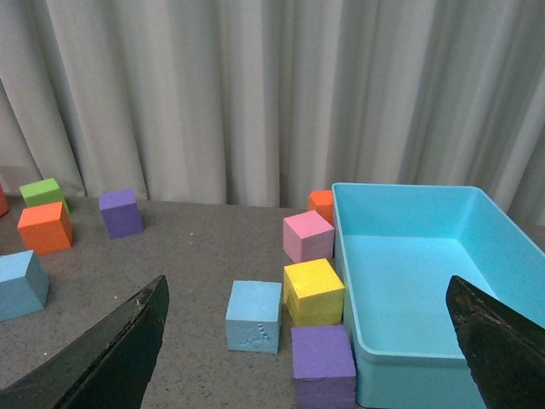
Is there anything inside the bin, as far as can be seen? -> No, the part of the bin that can be seen is empty.
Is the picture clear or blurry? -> The picture is clear, with sharp edges on the objects and even lighting.
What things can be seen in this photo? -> Colored blocks, a turquoise bin, grey curtains, a speckled grey surface and black gripper fingers.
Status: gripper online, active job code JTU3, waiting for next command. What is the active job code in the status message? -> The active job code is JTU3.
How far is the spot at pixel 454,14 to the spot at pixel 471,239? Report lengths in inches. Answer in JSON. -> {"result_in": 14.3}
